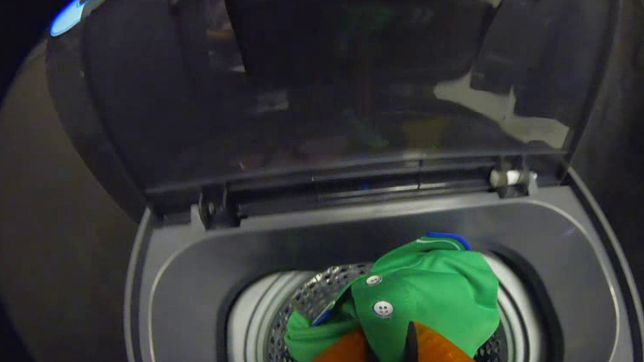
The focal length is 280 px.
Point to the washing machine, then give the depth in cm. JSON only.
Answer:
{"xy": [182, 305], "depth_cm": 19.9}

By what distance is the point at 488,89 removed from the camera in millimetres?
154

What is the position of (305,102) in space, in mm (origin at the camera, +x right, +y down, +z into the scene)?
(-12, -56, 170)

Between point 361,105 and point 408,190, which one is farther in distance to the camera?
point 408,190

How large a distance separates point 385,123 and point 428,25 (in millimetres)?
78

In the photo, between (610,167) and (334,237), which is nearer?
(334,237)

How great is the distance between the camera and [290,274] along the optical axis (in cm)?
24.9

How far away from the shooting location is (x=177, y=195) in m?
0.22

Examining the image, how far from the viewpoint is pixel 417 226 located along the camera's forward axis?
19.5 centimetres

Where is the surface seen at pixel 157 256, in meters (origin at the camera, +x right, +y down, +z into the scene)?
(-0.148, 0.066, 0.206)

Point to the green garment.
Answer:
(432, 292)

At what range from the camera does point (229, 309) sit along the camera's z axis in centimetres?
23.8

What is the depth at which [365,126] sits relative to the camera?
0.588ft

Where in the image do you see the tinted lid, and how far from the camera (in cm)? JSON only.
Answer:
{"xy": [354, 64], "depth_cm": 15.2}

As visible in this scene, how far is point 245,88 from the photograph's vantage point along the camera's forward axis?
0.533ft

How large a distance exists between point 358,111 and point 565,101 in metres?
0.16

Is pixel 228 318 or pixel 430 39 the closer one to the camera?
pixel 430 39

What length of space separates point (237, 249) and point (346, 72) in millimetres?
167

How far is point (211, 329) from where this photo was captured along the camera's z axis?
213 mm

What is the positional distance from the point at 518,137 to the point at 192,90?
0.766 ft
